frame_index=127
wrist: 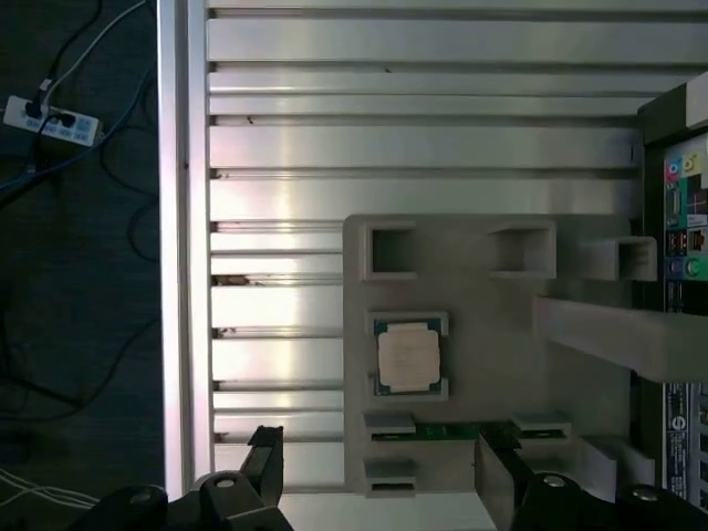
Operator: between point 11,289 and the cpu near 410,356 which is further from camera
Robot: Point 11,289
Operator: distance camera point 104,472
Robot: About 45.1 in
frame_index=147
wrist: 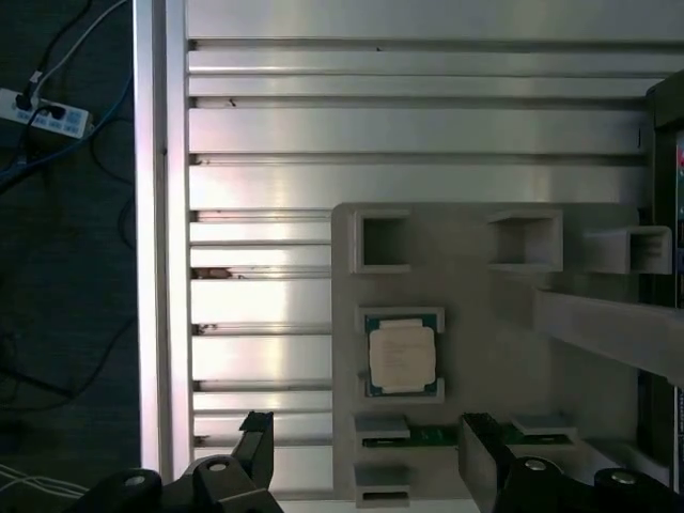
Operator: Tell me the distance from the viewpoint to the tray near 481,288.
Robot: About 11.5 in
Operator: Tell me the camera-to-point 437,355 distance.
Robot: About 11.5 in
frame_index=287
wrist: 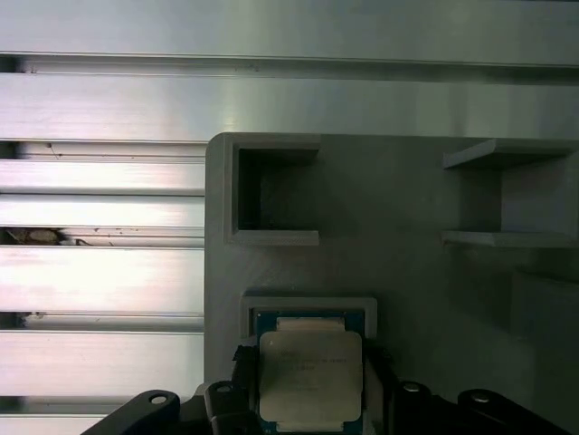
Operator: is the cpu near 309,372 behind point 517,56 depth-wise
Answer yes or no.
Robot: No
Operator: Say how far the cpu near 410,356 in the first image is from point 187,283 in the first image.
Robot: About 6.8 in
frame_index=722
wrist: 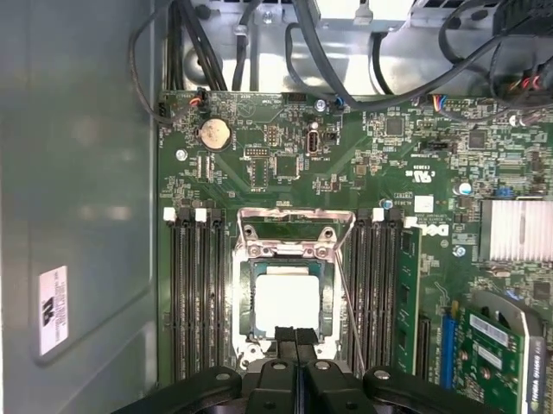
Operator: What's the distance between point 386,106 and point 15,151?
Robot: About 8.1 in
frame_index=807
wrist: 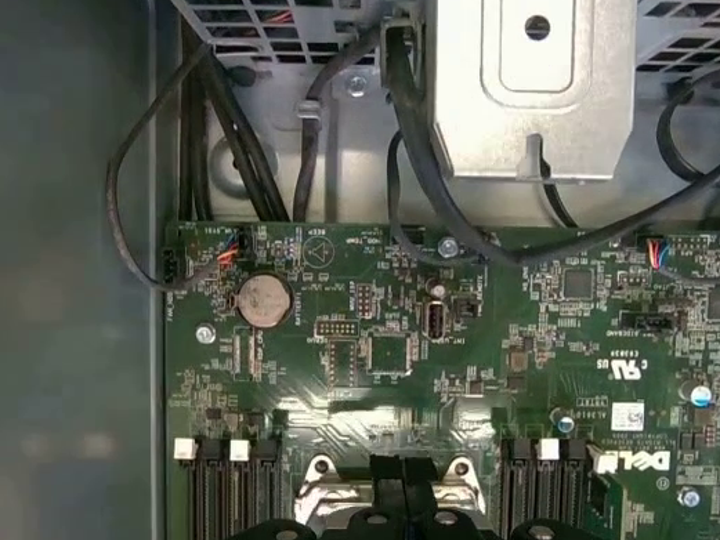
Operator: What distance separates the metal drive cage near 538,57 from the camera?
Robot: About 5.2 in
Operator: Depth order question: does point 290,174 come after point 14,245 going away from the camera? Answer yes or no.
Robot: Yes
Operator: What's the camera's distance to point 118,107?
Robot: About 7.2 in
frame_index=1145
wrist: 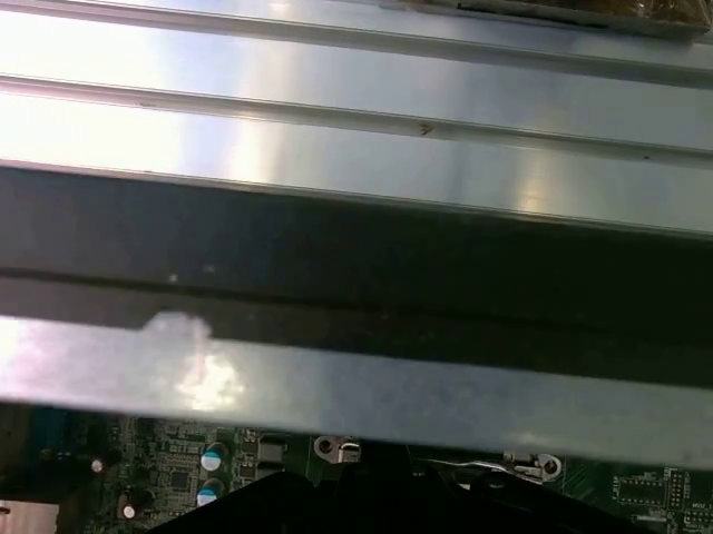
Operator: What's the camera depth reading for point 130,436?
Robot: About 7.3 in
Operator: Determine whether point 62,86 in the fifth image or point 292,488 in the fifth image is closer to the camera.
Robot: Point 62,86 in the fifth image
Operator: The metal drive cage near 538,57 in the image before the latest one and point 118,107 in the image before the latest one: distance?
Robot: About 5.3 in
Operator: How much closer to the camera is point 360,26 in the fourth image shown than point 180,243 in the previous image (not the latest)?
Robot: 2.2 in
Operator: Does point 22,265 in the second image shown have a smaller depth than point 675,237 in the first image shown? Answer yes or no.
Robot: No
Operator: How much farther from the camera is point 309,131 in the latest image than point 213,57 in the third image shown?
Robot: 2.1 in
